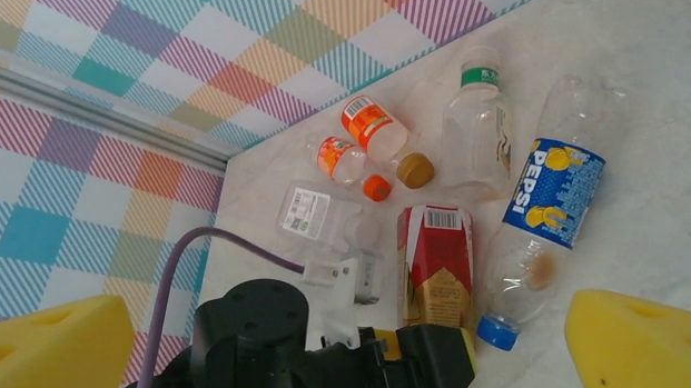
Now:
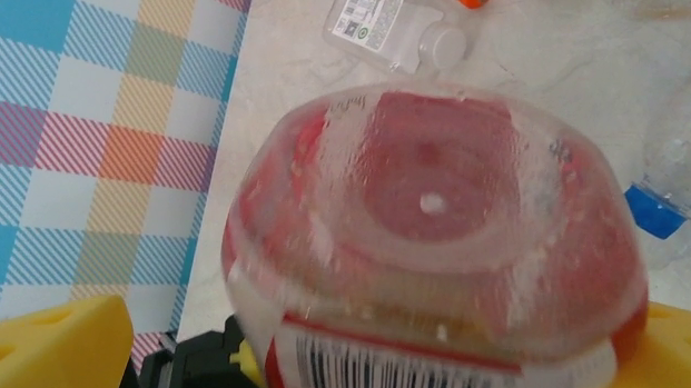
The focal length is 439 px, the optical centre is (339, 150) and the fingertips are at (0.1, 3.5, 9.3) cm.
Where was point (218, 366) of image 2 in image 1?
out of view
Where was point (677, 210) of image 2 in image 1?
[510, 329]
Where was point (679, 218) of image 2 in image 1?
[512, 334]
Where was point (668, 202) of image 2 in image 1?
[503, 324]
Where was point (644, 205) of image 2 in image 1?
[486, 327]
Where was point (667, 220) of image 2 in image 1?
[505, 337]
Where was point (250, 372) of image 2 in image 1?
out of view
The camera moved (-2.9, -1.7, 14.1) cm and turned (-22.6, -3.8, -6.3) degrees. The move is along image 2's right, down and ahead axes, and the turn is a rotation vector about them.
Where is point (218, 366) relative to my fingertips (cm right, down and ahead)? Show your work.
Same point in image 1: out of view, so can't triangulate
Estimated depth ≈ 16.9 cm
Right of the camera = (x - centre x) · depth / focal length = (218 - 339) · 16.9 / 439 = -4.7 cm
Down from the camera = (y - centre y) · depth / focal length = (366 - 150) · 16.9 / 439 = 8.3 cm
Offset = (right, down, depth) - fingertips = (-4.7, 8.3, 16.9) - (0.1, 3.5, 9.3) = (-4.8, 4.8, 7.6) cm
Between the fingers? no
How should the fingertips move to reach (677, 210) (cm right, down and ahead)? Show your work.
Same point in image 1: (510, 329)
Lens distortion: small
With the camera's turn undone = (510, 329) rotated by (22.6, 3.8, 6.3) degrees = (518, 167)
Disparity in x = 518 - 677 = -159 px
Pixels from centre = 518 - 339 = 179 px
Depth = (focal length · move right - pixels from centre · move ahead) / disparity = (439 · (-2.9) - 179 · 14.1) / (-159) = (-1273.1 - 2523.9) / (-159) = -3797 / (-159) = 23.9 cm
Right of the camera ≈ 18.7 cm
Down from the camera ≈ 3.3 cm
Offset = (right, down, depth) - fingertips = (18.7, 3.3, 23.9) - (0.1, 3.5, 9.3) = (18.6, -0.2, 14.6) cm
Between the fingers? no
